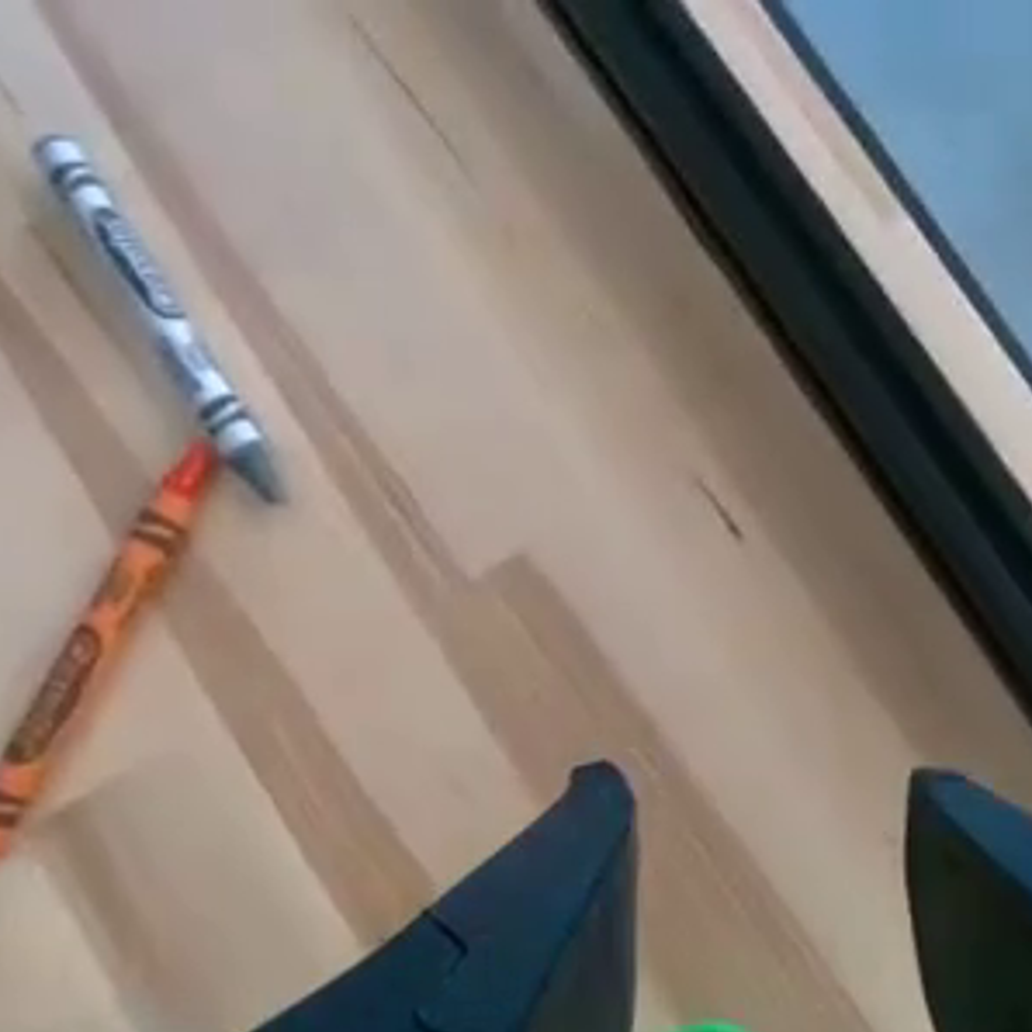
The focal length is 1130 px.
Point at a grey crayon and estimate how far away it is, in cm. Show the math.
Pixel: (233, 431)
Endpoints: (46, 136), (277, 502)
Size in pixels = √((277 − 46)² + (502 − 136)²) = 433 px
Physical size ≈ 9.4 cm
Distance from the camera = focal length × physical size ÷ size in pixels = 1130 × 9.4 ÷ 433 = 24.5 cm
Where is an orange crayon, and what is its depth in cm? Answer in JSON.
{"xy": [157, 535], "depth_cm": 22.5}
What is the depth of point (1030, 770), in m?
0.240
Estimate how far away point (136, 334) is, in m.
0.237
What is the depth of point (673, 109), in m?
0.242
